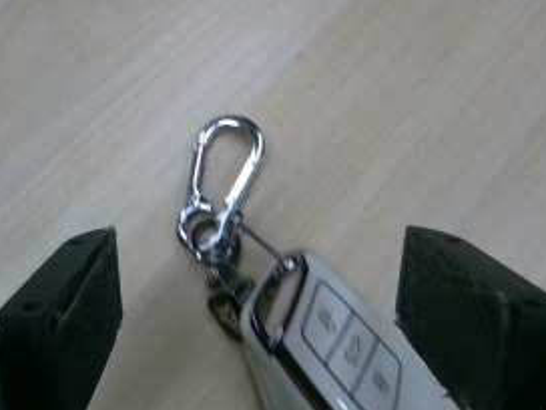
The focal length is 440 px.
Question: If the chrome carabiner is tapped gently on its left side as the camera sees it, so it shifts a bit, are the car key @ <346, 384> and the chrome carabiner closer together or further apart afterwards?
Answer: closer together

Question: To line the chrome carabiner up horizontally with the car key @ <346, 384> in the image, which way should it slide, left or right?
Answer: right

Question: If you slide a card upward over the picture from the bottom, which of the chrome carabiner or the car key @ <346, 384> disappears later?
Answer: the chrome carabiner

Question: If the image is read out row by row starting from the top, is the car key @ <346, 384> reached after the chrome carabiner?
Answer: yes

